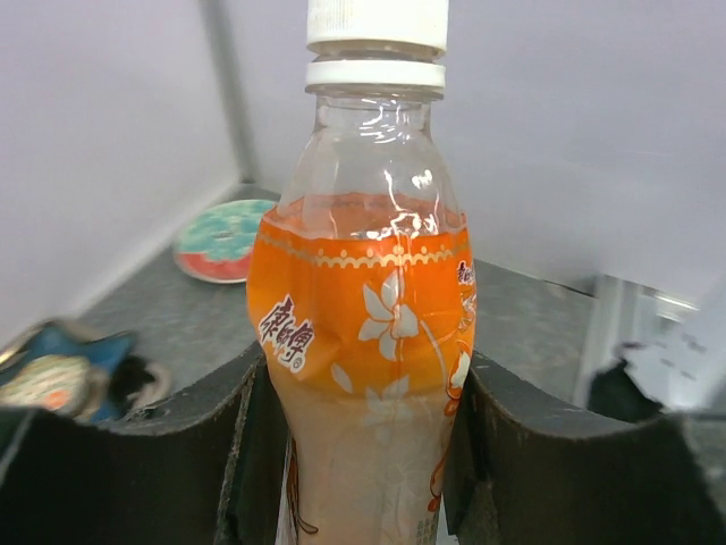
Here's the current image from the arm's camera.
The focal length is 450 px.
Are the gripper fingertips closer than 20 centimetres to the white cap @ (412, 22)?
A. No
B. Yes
B
